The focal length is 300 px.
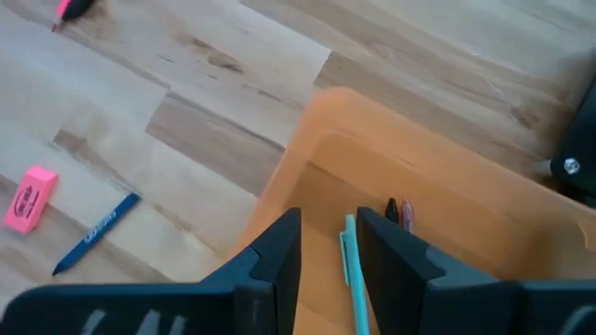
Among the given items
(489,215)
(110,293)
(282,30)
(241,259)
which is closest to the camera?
(110,293)

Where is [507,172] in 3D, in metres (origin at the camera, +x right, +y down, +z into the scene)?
(0.157, 0.003, 0.231)

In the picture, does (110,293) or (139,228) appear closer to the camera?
(110,293)

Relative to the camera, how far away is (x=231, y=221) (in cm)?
23.5

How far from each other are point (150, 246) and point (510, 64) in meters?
0.320

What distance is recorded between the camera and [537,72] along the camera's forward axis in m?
0.238

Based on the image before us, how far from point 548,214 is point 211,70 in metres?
0.282

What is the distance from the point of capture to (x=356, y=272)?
0.228 meters

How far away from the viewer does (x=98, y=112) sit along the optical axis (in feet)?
0.812

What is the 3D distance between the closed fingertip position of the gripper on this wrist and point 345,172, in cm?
12.9

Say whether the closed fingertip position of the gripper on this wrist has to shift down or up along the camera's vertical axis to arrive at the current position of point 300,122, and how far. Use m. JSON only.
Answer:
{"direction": "up", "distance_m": 0.056}

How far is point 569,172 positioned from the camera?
207mm

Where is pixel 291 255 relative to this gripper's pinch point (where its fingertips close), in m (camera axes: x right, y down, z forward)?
(-0.014, 0.003, -0.035)

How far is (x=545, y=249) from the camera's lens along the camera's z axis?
222mm

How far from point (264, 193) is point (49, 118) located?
19.1 centimetres

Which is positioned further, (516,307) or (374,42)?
(374,42)

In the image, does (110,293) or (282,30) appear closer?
(110,293)

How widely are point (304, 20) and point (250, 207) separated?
6.26 inches

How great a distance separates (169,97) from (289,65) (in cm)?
10.1

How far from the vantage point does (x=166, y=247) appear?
23.5 cm

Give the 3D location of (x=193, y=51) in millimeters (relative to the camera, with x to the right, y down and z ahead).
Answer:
(-92, -97, 250)

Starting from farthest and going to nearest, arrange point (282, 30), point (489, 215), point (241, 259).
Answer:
point (282, 30) > point (489, 215) > point (241, 259)

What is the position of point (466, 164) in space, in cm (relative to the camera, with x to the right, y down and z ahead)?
(12.5, -0.4, 23.3)

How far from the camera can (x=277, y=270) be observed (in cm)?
6.3

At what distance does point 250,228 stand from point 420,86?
0.574ft

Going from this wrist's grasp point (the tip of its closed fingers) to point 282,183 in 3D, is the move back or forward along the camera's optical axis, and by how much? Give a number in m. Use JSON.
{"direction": "forward", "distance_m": 0.128}

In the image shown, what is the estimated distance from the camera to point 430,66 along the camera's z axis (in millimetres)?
242
